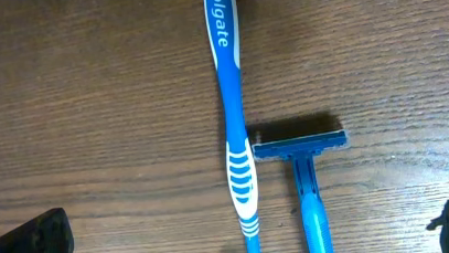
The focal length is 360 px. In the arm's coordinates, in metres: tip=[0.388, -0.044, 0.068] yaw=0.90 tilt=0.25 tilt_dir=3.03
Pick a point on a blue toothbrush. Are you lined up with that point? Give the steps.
Blue toothbrush: pixel (235, 143)
Where the gripper would land: (262, 144)
Offset right in the image ≈ -0.011 m
Offset up in the image ≈ 0.001 m
Image right, in the arm's axes = (cos(yaw), sin(yaw)) = (cos(0.90), sin(0.90)) = (0.622, 0.783)
Image up, in the arm's axes = (-sin(yaw), cos(yaw)) = (-0.783, 0.622)
Move = offset right · image right + offset up · image up = -0.011 · (0.622, 0.783) + 0.001 · (-0.783, 0.622) = (-0.008, -0.008) m
New position = tip + move = (0.388, -0.044) + (-0.008, -0.008) = (0.380, -0.052) m
Distance to move = √((-0.008)² + (-0.008)²) = 0.011 m
Lined up (within 0.02 m)? 0.011 < 0.02, so yes
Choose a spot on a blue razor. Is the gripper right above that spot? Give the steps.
Blue razor: pixel (306, 177)
Where the gripper would land: (262, 144)
Offset right in the image ≈ 0.020 m
Offset up in the image ≈ -0.012 m
Image right, in the arm's axes = (cos(yaw), sin(yaw)) = (cos(0.90), sin(0.90)) = (0.622, 0.783)
Image up, in the arm's axes = (-sin(yaw), cos(yaw)) = (-0.783, 0.622)
Move = offset right · image right + offset up · image up = 0.020 · (0.622, 0.783) + (-0.012) · (-0.783, 0.622) = (0.022, 0.008) m
New position = tip + move = (0.388, -0.044) + (0.022, 0.008) = (0.410, -0.036) m
Distance to move = √(0.022² + 0.008²) = 0.023 m
Lined up (within 0.02 m)? 0.023 ≥ 0.02, so no
